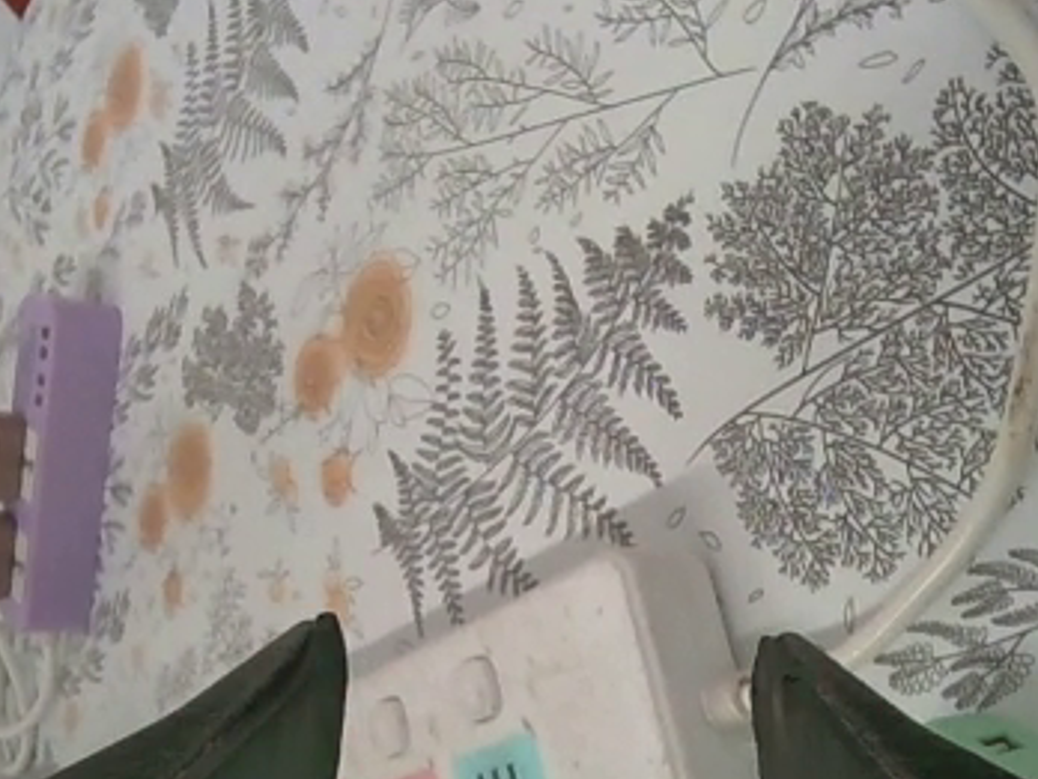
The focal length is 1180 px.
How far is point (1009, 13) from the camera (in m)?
0.222
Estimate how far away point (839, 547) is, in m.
0.254
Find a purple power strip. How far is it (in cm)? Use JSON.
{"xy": [61, 395], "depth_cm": 53.7}
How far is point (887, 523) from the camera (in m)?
0.246
